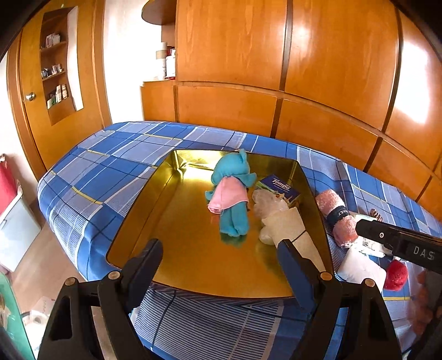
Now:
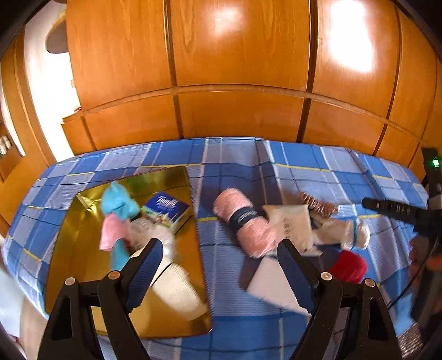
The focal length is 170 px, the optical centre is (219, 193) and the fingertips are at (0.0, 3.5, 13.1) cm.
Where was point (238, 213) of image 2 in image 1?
[338, 208]
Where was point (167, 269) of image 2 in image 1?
[303, 234]
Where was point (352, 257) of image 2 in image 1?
[400, 264]
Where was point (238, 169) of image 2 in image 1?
[326, 179]
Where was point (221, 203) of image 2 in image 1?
[324, 198]
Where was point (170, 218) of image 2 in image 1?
[286, 198]
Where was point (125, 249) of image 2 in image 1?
[246, 212]
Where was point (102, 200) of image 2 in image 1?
[220, 162]
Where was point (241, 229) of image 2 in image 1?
[340, 221]
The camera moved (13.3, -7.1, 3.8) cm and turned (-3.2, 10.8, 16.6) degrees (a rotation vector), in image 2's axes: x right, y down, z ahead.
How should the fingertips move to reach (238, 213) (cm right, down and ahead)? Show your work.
Same point in image 1: (338, 208)
Lens distortion: too large to triangulate
Estimated depth ≈ 24.7 cm
Right of the camera = (x − centre x) × depth ÷ focal length = (238 − 219) × 24.7 ÷ 170 = 2.8 cm
Down from the camera = (y − centre y) × depth ÷ focal length = (213 − 193) × 24.7 ÷ 170 = 2.9 cm
Offset = (right, down, depth) − fingertips = (2.8, 2.9, 24.7) − (0.0, 3.5, 13.1) = (2.8, -0.6, 11.6) cm
Between the fingers? no
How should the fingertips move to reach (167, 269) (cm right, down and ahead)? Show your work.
Same point in image 1: (303, 234)
Lens distortion: too large to triangulate
Estimated depth ≈ 16.6 cm
Right of the camera ≈ -5.7 cm
Down from the camera ≈ 8.3 cm
Offset = (right, down, depth) − fingertips = (-5.7, 8.3, 16.6) − (0.0, 3.5, 13.1) = (-5.7, 4.8, 3.5) cm
Between the fingers? no
